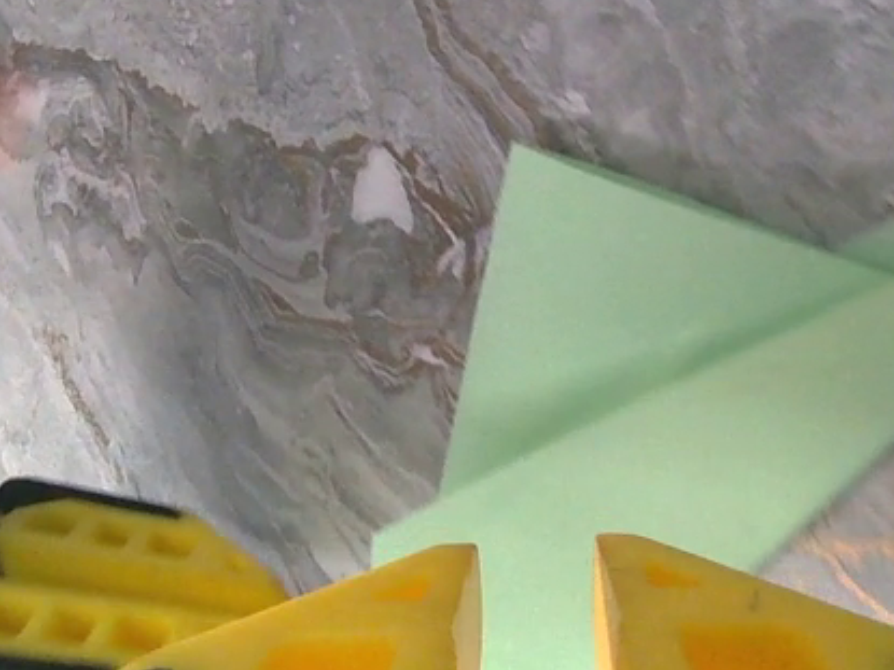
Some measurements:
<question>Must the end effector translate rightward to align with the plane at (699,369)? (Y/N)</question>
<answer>Y</answer>
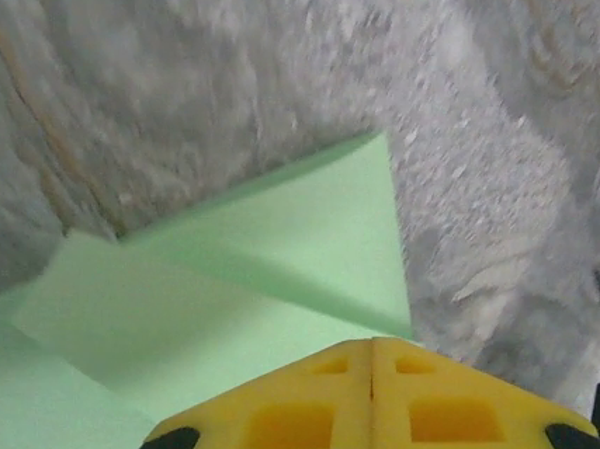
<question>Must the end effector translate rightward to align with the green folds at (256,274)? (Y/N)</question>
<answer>N</answer>
